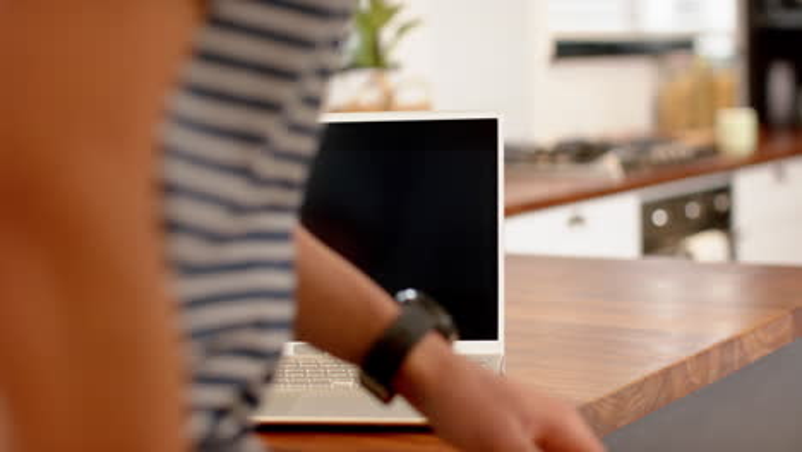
- Can you estimate how far the laptop located at column 401, row 243 is from the smartwatch located at column 403, row 341 (feet)?
- ~1.2 feet
- How much distance separates the camera from the laptop located at column 401, row 243 (feet)?
- ~5.7 feet
- Work out how long the laptop located at column 401, row 243 is. (Unit: feet)
- ~0.9 feet
- Could you estimate how far the smartwatch is from the camera (feet)?
- ~4.5 feet
